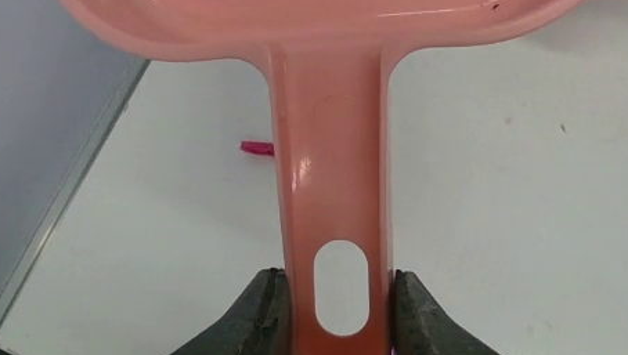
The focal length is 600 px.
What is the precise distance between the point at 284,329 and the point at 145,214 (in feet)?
1.076

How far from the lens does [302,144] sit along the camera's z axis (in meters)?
0.128

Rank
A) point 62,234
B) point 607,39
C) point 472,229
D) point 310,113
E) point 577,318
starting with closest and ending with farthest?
point 310,113, point 577,318, point 472,229, point 607,39, point 62,234

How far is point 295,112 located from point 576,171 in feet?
0.982

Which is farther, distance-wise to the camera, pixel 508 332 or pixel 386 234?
pixel 508 332

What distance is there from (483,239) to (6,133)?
12.80 inches

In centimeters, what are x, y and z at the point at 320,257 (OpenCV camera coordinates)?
(0.2, 1.9, 14.1)

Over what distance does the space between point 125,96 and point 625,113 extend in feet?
1.173

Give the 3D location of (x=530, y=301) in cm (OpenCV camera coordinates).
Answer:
(13.2, 7.5, 34.8)

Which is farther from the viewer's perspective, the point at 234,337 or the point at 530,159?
the point at 530,159

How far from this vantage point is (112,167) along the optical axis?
44.3cm

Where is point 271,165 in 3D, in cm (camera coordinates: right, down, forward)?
(-2.6, -0.8, 41.7)

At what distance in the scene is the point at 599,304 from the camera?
0.339 meters

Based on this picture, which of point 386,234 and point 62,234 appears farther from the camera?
point 62,234

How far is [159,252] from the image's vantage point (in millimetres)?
410

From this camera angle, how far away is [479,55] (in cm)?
41.7

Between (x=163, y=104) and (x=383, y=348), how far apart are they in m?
0.360

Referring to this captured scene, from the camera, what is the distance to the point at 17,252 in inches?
17.39

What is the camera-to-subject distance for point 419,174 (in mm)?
393

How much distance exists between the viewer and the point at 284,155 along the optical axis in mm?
128

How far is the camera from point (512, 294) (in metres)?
0.351

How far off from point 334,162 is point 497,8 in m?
0.052

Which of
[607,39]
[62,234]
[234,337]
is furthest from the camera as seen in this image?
[62,234]
